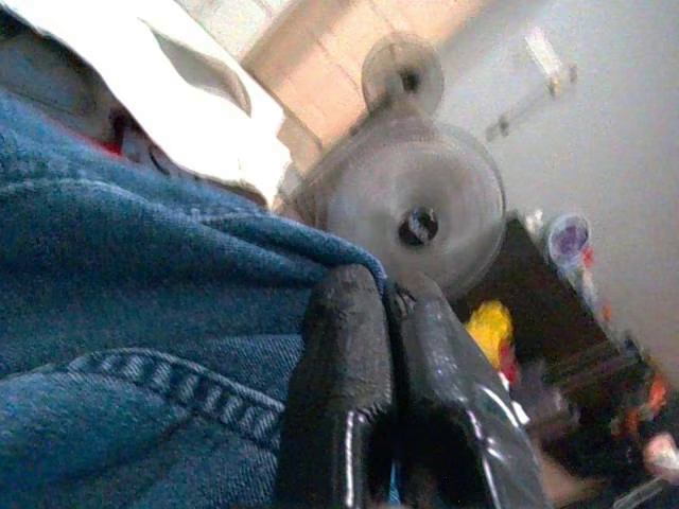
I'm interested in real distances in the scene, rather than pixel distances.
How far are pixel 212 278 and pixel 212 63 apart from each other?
1.353 feet

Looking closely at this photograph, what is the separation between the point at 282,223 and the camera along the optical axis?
107mm

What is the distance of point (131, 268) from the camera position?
0.099 metres

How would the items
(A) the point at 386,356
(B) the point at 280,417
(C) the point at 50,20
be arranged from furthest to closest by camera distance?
(C) the point at 50,20, (B) the point at 280,417, (A) the point at 386,356

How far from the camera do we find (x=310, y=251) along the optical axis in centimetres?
10.4

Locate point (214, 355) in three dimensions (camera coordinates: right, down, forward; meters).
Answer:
(-0.028, 0.023, 0.096)

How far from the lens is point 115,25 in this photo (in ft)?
1.089

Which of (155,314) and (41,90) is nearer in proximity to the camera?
(155,314)

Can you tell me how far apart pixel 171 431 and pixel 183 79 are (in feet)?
1.369

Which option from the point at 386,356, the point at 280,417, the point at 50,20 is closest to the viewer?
the point at 386,356

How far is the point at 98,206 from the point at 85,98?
322 mm

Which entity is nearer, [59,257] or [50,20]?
[59,257]

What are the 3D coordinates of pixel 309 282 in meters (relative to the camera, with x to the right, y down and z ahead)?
(-0.007, 0.007, 0.105)

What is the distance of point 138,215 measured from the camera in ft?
0.317

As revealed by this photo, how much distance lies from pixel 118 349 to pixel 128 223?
28 millimetres

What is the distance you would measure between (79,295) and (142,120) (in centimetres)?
26.4

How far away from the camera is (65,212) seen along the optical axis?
9.2cm

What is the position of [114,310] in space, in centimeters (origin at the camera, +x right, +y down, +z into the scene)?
(-5.2, 1.3, 9.8)

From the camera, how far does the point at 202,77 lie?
1.457 feet

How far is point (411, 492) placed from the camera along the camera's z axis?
0.203 feet

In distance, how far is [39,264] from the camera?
0.095 metres

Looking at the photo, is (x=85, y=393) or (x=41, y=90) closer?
(x=85, y=393)
